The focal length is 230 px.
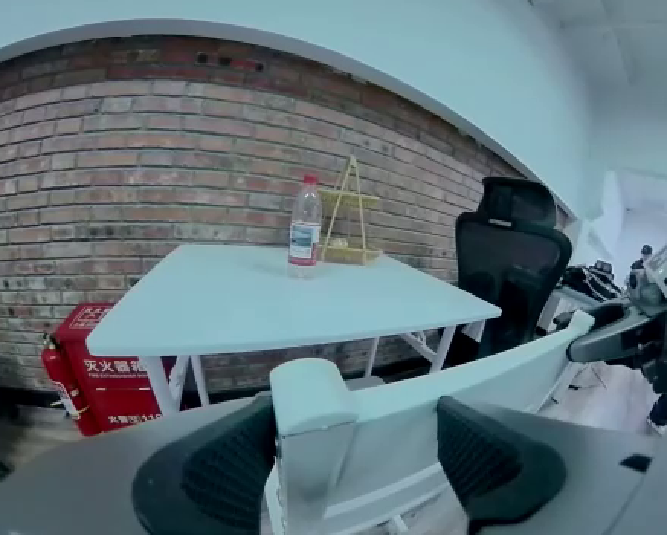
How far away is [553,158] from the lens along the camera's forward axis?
1214 mm

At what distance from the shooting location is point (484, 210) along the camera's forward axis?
82.3 cm

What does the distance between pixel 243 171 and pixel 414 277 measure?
65.5cm

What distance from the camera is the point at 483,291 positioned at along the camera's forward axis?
86.5 centimetres

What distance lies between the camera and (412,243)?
1078 mm

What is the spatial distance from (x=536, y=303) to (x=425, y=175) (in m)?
0.731

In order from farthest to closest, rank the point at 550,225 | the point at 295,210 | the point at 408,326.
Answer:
the point at 550,225 → the point at 295,210 → the point at 408,326

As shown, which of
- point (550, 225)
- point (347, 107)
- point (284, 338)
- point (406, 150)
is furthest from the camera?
point (406, 150)

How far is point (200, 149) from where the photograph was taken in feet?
2.176

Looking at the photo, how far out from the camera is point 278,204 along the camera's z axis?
0.806 metres

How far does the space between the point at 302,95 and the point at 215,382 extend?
3.861ft

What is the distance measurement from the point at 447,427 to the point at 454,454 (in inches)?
0.40

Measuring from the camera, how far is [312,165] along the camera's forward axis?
81.1cm

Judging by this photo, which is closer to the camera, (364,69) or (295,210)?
(295,210)

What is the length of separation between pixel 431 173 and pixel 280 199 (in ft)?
2.324

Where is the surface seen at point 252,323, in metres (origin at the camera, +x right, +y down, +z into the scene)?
(-0.114, 0.077, 0.312)

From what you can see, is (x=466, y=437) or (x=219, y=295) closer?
(x=466, y=437)

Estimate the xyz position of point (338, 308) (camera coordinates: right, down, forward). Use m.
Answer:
(0.008, 0.071, 0.401)

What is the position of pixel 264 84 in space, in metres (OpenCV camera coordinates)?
(-0.240, -0.616, 0.670)

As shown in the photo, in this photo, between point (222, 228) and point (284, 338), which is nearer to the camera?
point (284, 338)

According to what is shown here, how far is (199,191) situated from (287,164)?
0.309 meters

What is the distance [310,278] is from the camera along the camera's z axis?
52.8cm

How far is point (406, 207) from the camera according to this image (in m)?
1.008
